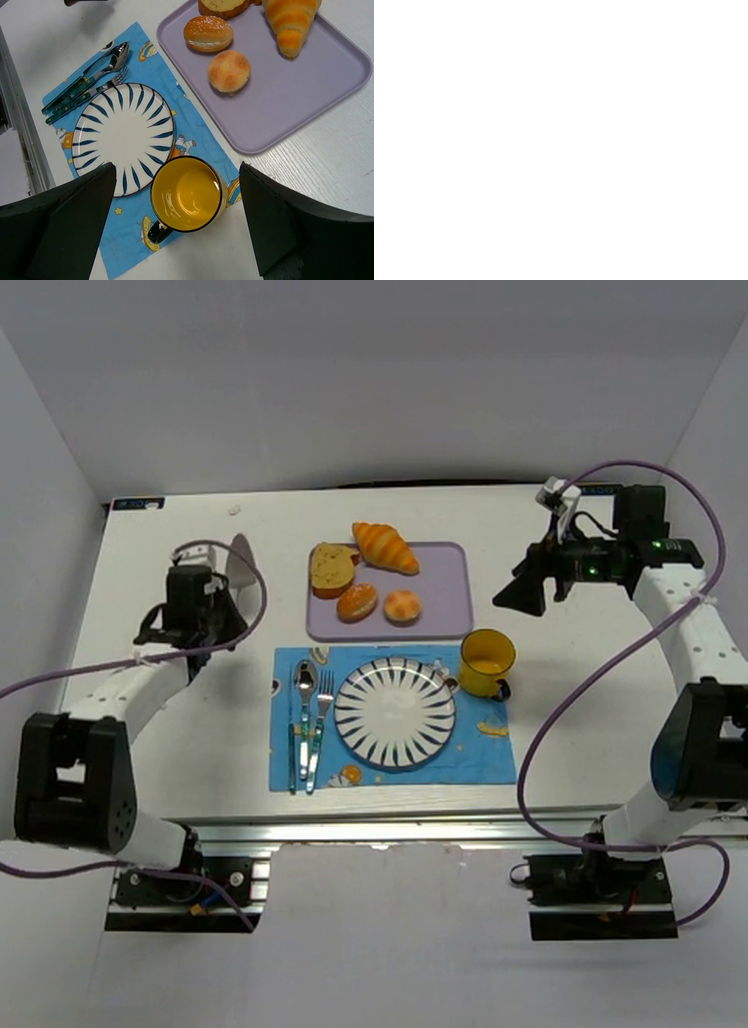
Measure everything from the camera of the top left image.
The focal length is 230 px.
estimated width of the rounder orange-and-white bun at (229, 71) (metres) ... 0.064
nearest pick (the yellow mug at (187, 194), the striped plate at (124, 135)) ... yellow mug
